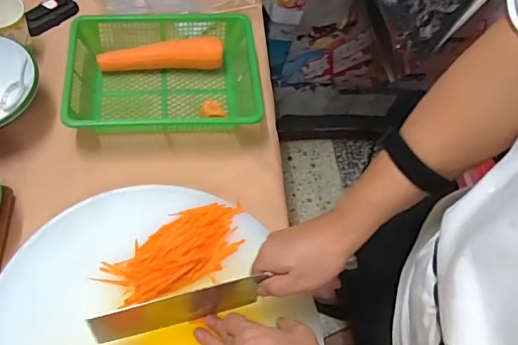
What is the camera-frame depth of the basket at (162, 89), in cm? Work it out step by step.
Edges: (64, 75), (259, 73)
Physical size parallel to the image plane ~ 32.9 cm
Size in pixels = sqrt((259 - 64)**2 + (75 - 73)**2) = 195 px
Focal length ~ 470 px
Distance = focal length * physical size / size in pixels = 470 * 32.9 / 195 = 79.3 cm
